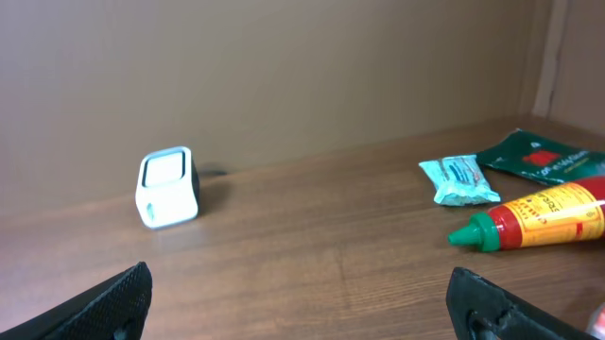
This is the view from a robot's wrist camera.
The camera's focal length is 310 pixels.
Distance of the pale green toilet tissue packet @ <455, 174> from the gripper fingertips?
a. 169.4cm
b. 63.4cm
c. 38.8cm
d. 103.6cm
c
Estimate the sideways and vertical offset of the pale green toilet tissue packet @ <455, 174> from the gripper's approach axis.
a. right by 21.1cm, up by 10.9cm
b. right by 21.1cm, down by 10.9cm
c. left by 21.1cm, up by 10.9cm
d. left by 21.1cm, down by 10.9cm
b
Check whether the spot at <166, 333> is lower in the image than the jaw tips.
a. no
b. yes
b
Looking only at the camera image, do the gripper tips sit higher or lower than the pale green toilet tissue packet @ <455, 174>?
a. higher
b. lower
b
